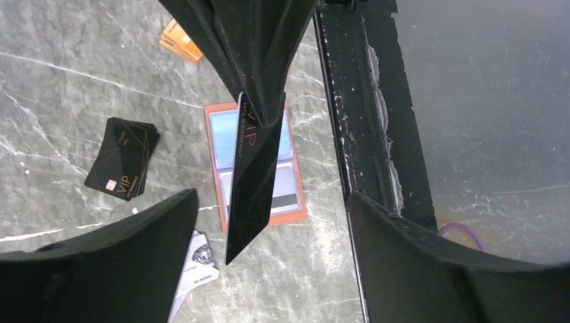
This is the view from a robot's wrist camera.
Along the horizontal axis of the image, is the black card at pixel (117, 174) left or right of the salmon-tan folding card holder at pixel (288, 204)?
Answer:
left
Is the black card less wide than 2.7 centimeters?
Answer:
no
